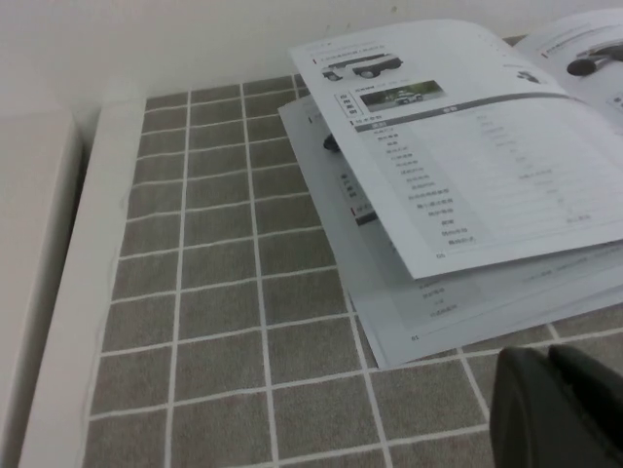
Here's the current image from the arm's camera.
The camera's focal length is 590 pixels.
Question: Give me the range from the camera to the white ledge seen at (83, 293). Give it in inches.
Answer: Around 13.8 in.

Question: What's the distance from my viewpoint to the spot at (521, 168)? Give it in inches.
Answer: The camera is 13.3 in from the spot at (521, 168).

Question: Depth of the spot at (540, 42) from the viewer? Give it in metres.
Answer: It's roughly 0.507 m from the lens.

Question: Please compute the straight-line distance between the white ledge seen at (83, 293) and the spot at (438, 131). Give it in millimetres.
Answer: It comes to 238 mm.

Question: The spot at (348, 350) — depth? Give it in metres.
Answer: About 0.299 m from the camera.

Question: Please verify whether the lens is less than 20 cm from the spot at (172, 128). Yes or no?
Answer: no

